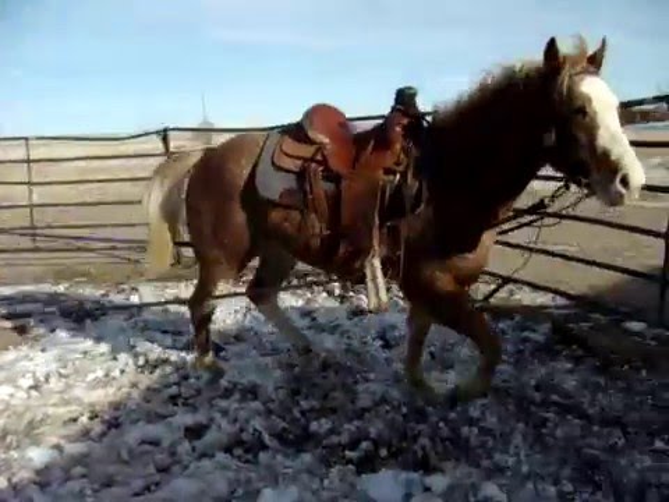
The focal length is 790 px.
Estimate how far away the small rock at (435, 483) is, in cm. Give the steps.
Opposite edges: (423, 481), (451, 481)
Physical size ≈ 12.1 cm
Size in the image = 451 - 423 = 28 px
Depth = focal length · physical size / size in the image = 790 · 12.1 / 28 = 341.4 cm
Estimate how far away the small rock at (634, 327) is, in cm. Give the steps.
Opposite edges: (621, 324), (647, 327)
Physical size ≈ 19.3 cm
Size in the image = √((647 - 621)² + (327 - 324)²) = 26 px
Depth = focal length · physical size / size in the image = 790 · 19.3 / 26 = 586.4 cm
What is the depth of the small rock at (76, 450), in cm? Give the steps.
Opposite edges: (62, 450), (90, 448)
Physical size ≈ 13.5 cm
Size in the image = √((90 - 62)² + (450 - 448)²) = 28 px
Depth = focal length · physical size / size in the image = 790 · 13.5 / 28 = 380.9 cm
